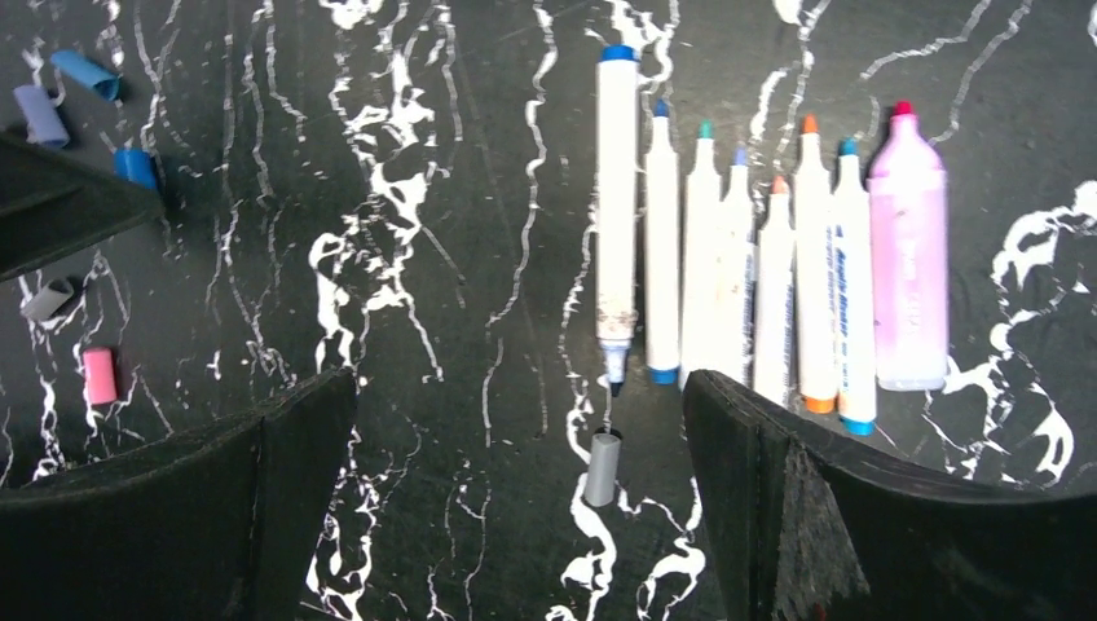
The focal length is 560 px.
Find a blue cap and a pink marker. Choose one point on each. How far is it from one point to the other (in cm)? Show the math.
Blue cap: at (619, 52), depth ≈ 20.8 cm
Pink marker: at (908, 199), depth ≈ 19.2 cm
Offset in the image plane ≈ 11.4 cm
Depth offset = 20.8 - 19.2 = 1.6 cm
Straight-line distance = √(offset in the image plane² + depth offset²) = √(11.4² + 1.6²) = 11.5 cm
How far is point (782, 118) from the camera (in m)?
0.209
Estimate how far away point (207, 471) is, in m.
0.082
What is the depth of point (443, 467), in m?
0.278
